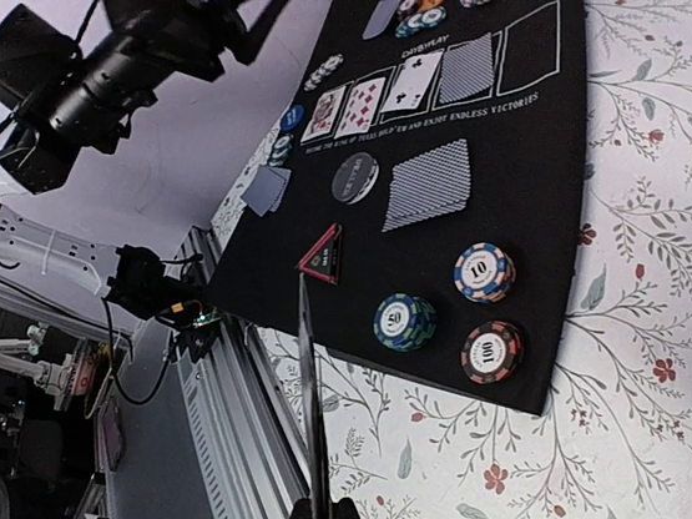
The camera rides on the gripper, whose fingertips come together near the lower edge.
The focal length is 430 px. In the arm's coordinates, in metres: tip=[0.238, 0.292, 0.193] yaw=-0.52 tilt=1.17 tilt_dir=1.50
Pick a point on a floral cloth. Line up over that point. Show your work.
Floral cloth: pixel (585, 499)
Where the gripper would land: (553, 495)
Error right in the image ≈ 0.019 m
Error up in the image ≈ -0.007 m
Image right, in the arm's axes = (cos(yaw), sin(yaw)) = (cos(-0.52), sin(-0.52)) = (0.868, -0.497)
Image up, in the arm's axes = (-sin(yaw), cos(yaw)) = (0.497, 0.868)
Move = error right × image right + error up × image up = 0.019 × (0.868, -0.497) + (-0.007) × (0.497, 0.868) = (0.013, -0.016) m
Goal = tip + move = (0.238, 0.292) + (0.013, -0.016) = (0.251, 0.276) m
Distance to move = √(0.013² + (-0.016)²) = 0.021 m
Lined up before moving (within 0.02 m)? 0.021 ≥ 0.02, so no
